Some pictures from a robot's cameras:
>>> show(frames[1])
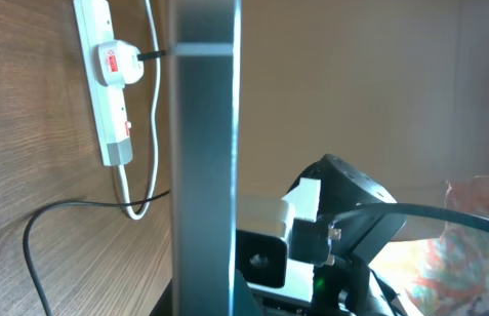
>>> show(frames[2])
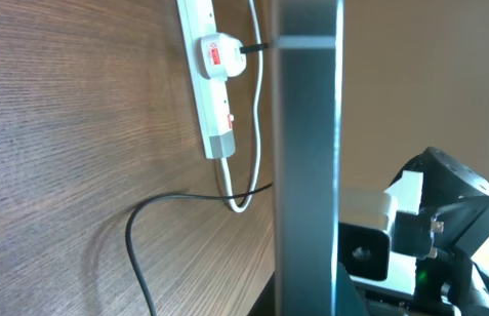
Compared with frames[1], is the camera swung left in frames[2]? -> yes
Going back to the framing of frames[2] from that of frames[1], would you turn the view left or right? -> left
